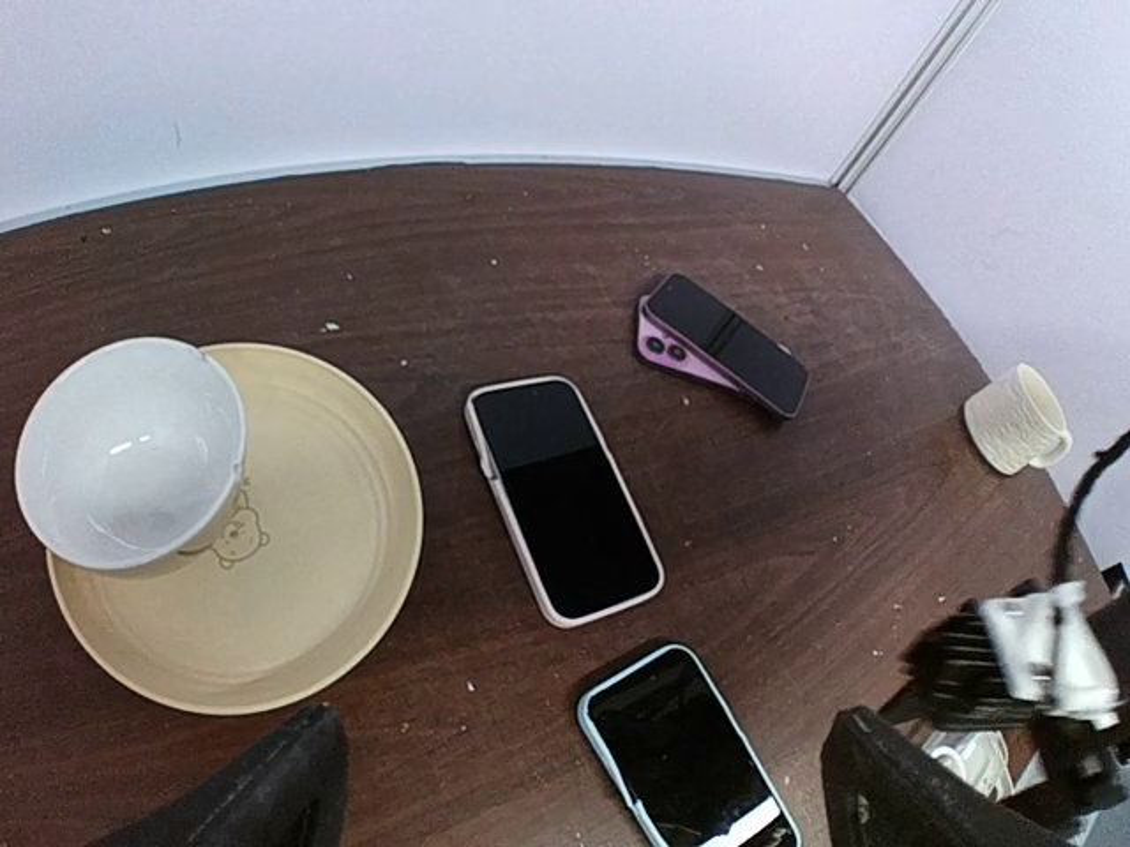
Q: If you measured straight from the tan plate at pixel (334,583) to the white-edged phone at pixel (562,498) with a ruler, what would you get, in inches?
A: 5.3 inches
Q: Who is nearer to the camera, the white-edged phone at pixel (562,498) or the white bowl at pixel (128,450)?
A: The white bowl
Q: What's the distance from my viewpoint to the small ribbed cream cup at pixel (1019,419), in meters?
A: 0.502 meters
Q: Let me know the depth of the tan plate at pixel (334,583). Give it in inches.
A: 10.8 inches
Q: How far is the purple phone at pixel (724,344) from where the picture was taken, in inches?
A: 17.8 inches
